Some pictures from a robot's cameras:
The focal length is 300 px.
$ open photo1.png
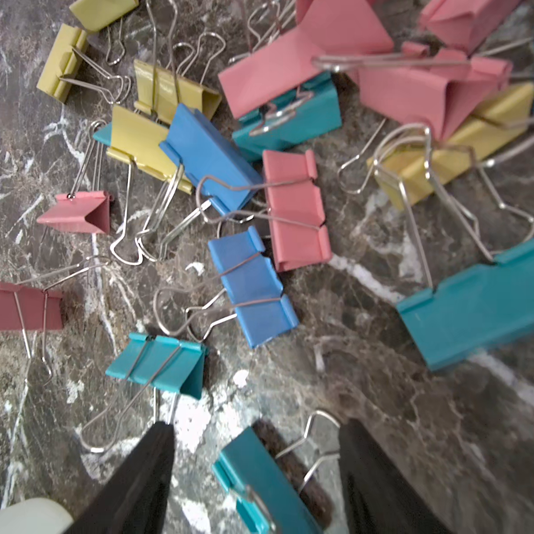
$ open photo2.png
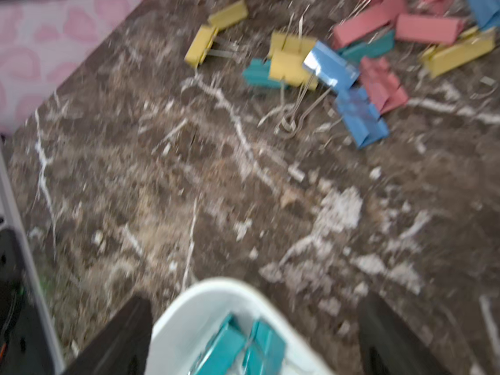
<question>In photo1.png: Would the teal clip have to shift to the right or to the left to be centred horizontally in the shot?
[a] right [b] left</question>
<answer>a</answer>
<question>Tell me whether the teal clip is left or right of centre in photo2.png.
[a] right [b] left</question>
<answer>a</answer>
